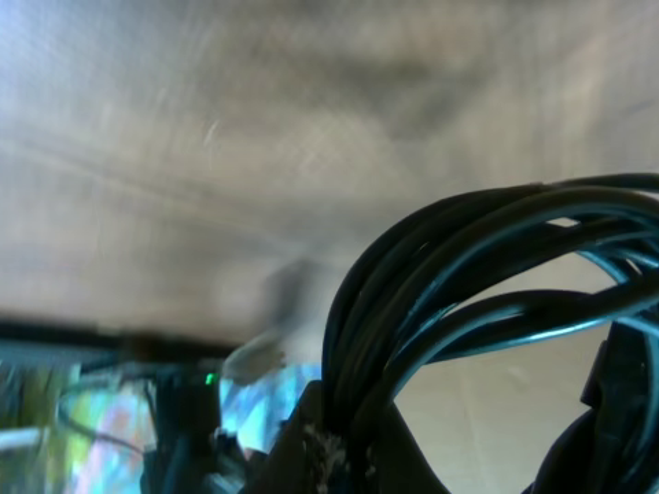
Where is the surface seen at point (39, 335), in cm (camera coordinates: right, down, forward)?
(-20.7, 6.3, 32.9)

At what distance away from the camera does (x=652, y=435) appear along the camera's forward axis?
0.097 m

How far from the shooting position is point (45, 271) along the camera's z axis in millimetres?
249

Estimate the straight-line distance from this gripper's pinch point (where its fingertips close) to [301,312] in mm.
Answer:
326

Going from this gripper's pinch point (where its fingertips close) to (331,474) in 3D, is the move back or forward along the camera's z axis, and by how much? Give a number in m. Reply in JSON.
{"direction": "back", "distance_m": 0.018}

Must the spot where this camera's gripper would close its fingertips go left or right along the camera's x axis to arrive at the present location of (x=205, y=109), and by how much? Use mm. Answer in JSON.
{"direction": "left", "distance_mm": 46}

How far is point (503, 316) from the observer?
0.291 feet

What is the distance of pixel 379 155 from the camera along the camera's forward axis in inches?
7.51

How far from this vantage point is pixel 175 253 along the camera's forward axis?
0.833ft

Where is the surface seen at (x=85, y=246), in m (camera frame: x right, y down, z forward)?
(-0.121, 0.000, 0.229)

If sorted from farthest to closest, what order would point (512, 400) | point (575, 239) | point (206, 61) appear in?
point (512, 400)
point (206, 61)
point (575, 239)

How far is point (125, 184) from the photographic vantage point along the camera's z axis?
0.604 feet

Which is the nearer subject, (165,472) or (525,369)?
(165,472)

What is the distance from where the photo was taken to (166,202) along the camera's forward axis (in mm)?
202

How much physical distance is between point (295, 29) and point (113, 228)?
14.0 centimetres

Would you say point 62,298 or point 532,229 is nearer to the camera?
point 532,229

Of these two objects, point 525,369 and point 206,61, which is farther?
point 525,369

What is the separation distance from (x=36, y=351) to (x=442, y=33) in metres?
0.345

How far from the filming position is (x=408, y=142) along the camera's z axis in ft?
0.607

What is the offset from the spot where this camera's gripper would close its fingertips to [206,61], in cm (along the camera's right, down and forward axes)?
(-4.0, -8.8, 3.7)

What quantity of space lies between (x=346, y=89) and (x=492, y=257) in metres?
0.086

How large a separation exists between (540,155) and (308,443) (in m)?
0.193

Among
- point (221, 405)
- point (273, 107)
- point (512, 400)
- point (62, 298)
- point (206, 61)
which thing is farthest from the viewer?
point (512, 400)

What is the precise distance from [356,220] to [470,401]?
2.320ft

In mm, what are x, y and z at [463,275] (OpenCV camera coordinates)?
(28, 6, 91)

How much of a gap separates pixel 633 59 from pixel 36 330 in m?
0.384

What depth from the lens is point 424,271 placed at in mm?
89
